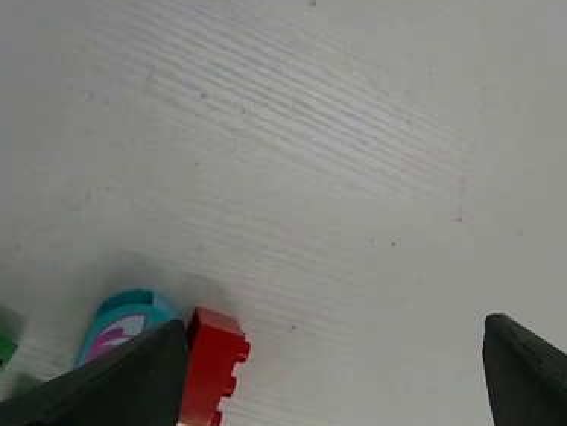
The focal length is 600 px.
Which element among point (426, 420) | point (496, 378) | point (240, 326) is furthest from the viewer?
point (426, 420)

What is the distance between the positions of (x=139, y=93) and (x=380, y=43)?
111 mm

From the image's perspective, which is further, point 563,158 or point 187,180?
point 563,158

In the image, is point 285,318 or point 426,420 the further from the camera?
point 426,420

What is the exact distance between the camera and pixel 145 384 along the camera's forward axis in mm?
122

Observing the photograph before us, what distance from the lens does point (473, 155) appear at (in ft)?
0.975

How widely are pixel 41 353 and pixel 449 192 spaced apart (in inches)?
7.86

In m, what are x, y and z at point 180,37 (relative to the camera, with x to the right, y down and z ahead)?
(-0.043, -0.073, 0.264)

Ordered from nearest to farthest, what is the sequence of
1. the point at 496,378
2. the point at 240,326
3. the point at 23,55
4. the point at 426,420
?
the point at 496,378, the point at 23,55, the point at 240,326, the point at 426,420

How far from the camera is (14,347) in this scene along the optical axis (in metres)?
0.252

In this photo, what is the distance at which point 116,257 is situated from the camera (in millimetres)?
265

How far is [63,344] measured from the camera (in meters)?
0.263

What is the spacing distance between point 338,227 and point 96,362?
0.181m

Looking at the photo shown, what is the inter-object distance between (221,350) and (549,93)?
21.1 centimetres

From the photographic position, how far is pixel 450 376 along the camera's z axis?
11.97 inches

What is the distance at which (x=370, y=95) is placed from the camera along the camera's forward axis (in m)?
0.283

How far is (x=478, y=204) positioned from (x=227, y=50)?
0.469 feet

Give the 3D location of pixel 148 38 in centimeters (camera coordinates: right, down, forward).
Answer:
(-5.5, -7.1, 26.1)

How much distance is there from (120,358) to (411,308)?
0.205 meters

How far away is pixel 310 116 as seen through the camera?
278 mm

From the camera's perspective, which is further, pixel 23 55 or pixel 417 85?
pixel 417 85

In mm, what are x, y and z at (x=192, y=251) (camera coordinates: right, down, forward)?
(-40, 17, 271)

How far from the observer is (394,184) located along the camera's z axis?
0.948 feet
